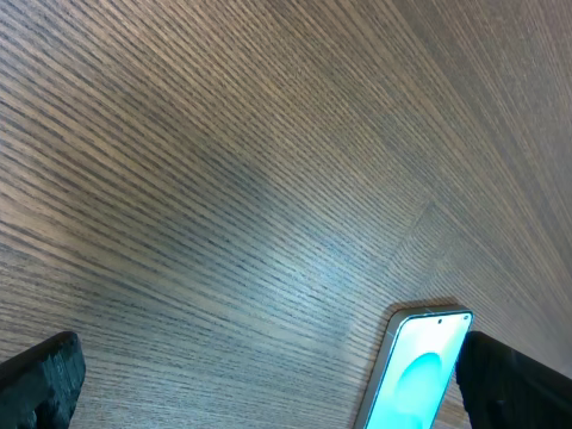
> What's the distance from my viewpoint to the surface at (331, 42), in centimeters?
14.0cm
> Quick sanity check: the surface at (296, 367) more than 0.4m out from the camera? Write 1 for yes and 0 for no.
0
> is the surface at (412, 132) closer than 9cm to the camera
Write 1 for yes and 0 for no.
0
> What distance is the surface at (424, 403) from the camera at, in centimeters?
24.4cm
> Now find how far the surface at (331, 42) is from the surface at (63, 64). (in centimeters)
8.9cm
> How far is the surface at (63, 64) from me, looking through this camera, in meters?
0.098m
